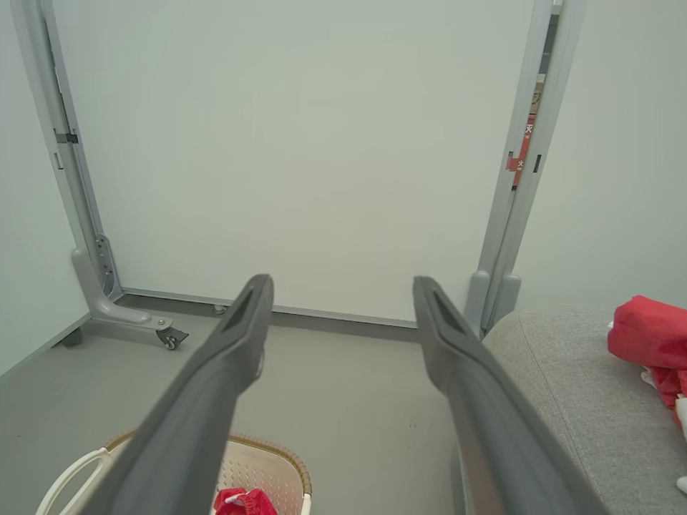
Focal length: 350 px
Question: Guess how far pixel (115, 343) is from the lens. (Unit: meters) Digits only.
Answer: 0.866

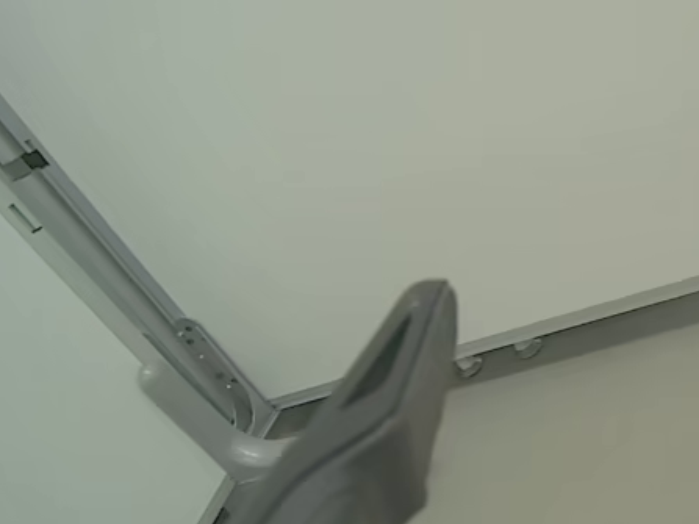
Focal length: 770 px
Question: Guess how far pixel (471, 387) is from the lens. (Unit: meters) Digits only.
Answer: 1.007

